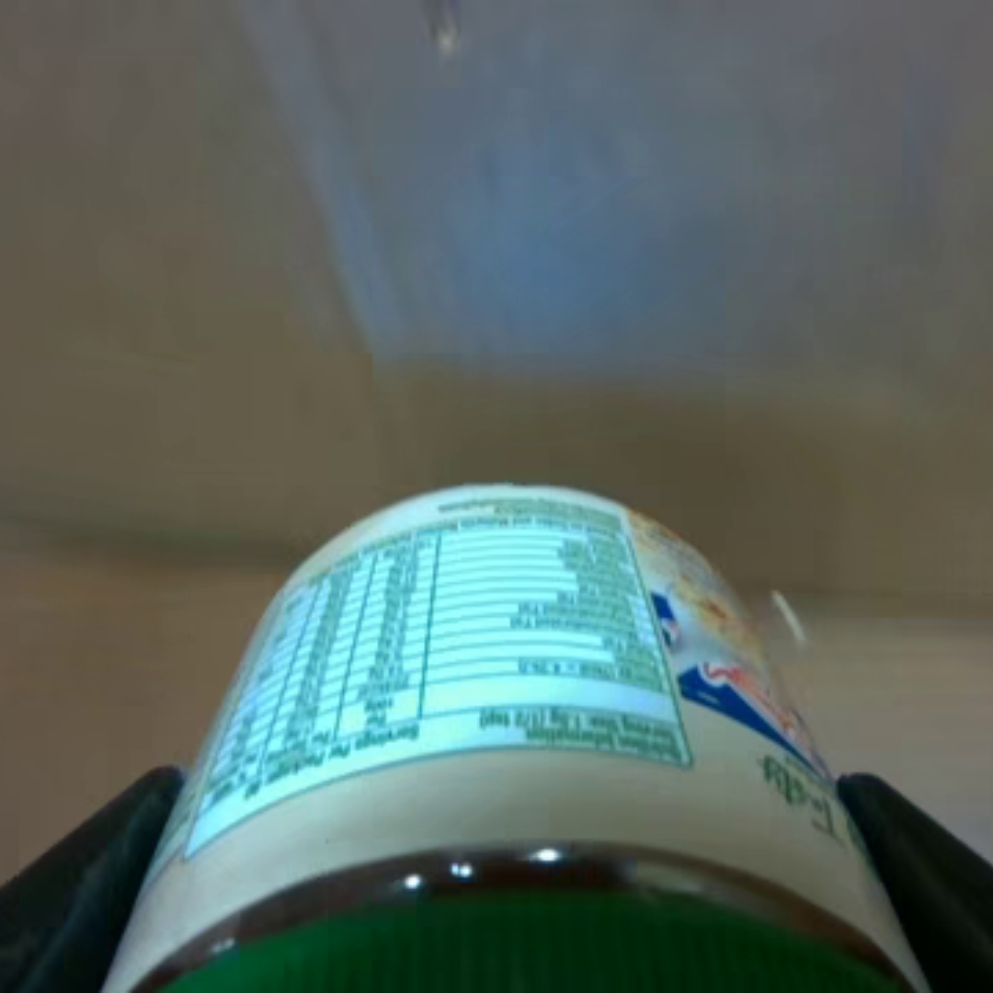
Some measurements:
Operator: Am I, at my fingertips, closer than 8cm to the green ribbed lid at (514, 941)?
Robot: Yes.
